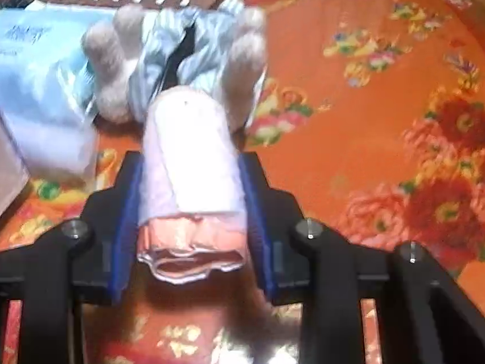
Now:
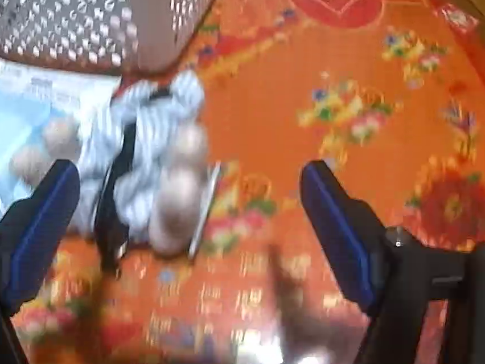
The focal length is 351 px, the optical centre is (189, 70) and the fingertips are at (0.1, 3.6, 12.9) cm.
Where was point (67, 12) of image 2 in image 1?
out of view
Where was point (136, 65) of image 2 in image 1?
[179, 3]
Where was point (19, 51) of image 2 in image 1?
out of view
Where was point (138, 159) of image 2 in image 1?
[199, 48]
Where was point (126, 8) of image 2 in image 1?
out of view
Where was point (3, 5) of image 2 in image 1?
out of view
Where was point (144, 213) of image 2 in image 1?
[207, 89]
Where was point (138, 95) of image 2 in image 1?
[191, 12]
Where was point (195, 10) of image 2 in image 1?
out of view
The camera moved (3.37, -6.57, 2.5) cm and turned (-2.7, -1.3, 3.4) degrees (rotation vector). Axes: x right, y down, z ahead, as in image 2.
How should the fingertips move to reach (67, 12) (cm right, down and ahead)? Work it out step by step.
Same point in image 1: out of view, so can't triangulate
Estimated depth ~ 25.0 cm
Right of the camera ~ -9.2 cm
Down from the camera ~ -4.4 cm
From the fingertips = (right, down, depth) - fingertips = (-9.2, -4.4, 25.0) - (0.1, 3.6, 12.9) = (-9.3, -8.0, 12.1) cm
If I closed now, would that point be between the fingertips? no
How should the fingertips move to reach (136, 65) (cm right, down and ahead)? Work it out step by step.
Same point in image 1: (179, 3)
Lens distortion: small
Corrected for the turn = (179, 3) rotated by (2.7, 1.3, -3.4) degrees = (182, -14)
Shift in y = -14 - 65 = -79 px
Pixels from centre = -14 - 70 = -84 px
Depth = (focal length * move down - pixels from centre * move ahead) / shift = (351 * (-6.57) - (-84) * 2.5) / (-79) = (-2306.07 - (-210)) / (-79) = -2096.07 / (-79) = 26.5 cm
Right of the camera = (x - centre x) * depth / focal length = (136 - 189) * 26.5 / 351 = -4.0 cm
Down from the camera = (y - centre y) * depth / focal length = (65 - 70) * 26.5 / 351 = -0.4 cm
From the fingertips = (right, down, depth) - fingertips = (-4.0, -0.4, 26.5) - (0.1, 3.6, 12.9) = (-4.1, -4.0, 13.6) cm
If I closed now, would that point be between the fingertips? no
